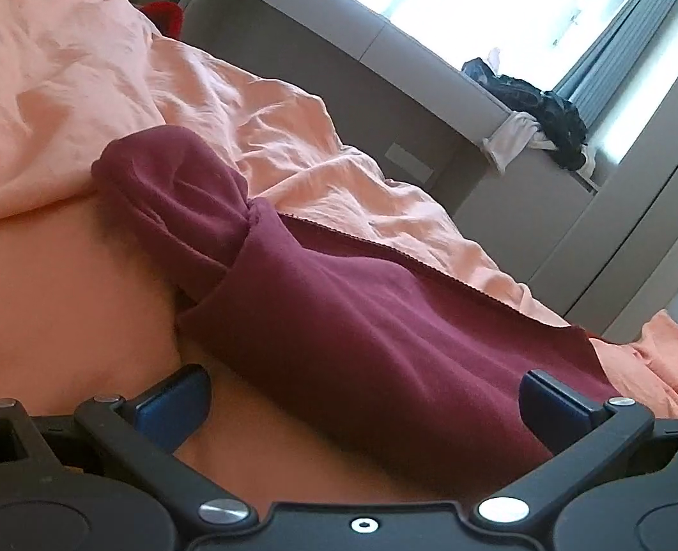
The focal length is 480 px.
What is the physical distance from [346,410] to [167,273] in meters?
0.071

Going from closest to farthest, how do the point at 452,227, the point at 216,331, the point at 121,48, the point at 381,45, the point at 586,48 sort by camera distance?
the point at 216,331 < the point at 121,48 < the point at 452,227 < the point at 381,45 < the point at 586,48

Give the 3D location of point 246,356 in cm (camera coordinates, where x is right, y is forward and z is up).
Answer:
(-2.8, 14.1, -2.4)

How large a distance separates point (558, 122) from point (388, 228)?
146.1 centimetres

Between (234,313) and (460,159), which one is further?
(460,159)

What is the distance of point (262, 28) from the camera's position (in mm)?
1962

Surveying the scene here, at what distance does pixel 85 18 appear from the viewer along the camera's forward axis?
0.456m

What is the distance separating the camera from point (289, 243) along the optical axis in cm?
16.5

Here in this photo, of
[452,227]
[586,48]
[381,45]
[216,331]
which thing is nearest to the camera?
[216,331]

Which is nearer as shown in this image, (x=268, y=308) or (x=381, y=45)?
(x=268, y=308)

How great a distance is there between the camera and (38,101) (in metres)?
0.206

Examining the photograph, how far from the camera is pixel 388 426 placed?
0.150m

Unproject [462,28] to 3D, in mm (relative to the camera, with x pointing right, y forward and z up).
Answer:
(663, 2303, 1346)

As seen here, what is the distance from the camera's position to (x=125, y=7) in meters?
0.629

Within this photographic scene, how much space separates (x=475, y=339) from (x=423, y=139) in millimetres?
1978

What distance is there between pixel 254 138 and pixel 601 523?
0.532 metres

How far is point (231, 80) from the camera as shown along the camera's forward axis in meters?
0.669

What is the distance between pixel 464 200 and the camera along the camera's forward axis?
1.801 m

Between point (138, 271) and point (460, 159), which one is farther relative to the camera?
point (460, 159)

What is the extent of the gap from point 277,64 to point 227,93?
161.5 cm

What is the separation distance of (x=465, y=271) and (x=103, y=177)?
497mm

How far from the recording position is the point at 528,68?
2.334 m

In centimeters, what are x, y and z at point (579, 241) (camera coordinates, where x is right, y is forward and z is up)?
(101.0, 183.3, 13.9)
